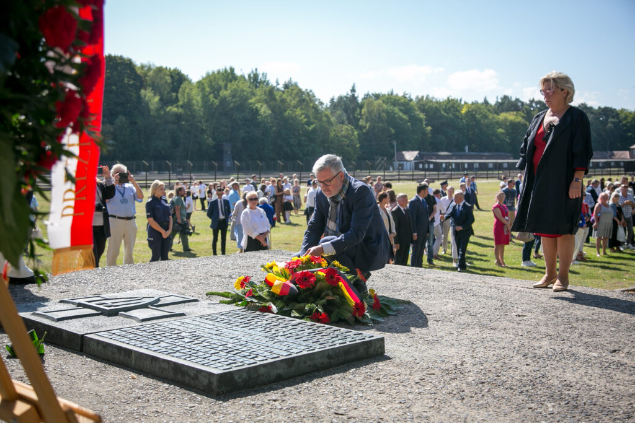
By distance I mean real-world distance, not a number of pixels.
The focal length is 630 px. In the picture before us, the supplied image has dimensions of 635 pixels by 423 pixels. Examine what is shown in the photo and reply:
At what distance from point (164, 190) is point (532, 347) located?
9.29 meters

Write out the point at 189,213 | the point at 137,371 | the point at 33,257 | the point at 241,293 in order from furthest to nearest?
the point at 189,213 > the point at 241,293 > the point at 137,371 > the point at 33,257

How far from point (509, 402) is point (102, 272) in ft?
20.6

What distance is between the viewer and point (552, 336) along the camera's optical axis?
18.0 feet

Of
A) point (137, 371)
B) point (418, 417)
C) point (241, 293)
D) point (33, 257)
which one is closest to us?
point (33, 257)

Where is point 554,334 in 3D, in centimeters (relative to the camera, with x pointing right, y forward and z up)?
(210, 556, -109)

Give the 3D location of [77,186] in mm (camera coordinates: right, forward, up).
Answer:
(-1207, 3148, 128)

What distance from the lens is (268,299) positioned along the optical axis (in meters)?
6.16

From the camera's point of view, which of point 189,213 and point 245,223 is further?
point 189,213

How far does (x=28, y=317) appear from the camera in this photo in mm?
5441

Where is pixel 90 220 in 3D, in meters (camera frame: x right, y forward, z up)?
(-1.13, 3.12, -0.04)

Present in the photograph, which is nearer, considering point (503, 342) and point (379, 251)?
point (503, 342)

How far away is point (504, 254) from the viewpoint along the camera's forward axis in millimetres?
18203

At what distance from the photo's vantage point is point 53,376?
14.2ft

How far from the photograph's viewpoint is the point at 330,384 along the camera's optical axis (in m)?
4.22

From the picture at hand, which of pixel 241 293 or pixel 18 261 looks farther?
pixel 241 293

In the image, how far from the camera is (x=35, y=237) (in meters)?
2.29

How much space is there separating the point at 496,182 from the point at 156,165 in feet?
123

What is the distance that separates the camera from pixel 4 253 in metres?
1.90

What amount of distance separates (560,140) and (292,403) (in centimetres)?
441

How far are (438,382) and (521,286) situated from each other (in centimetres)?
398

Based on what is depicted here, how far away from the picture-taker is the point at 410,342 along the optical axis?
5.32 metres

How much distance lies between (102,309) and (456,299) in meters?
3.79
